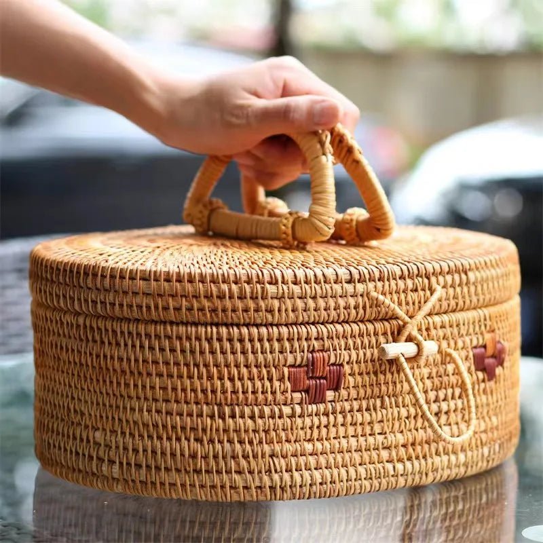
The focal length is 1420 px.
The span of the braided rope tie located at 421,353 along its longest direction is 9.7 cm.
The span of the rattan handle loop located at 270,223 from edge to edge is 9.1 cm.
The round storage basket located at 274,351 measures 26.6 cm across.
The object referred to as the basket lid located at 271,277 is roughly 27.0 cm long.
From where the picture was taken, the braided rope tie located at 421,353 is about 78.4 cm away.
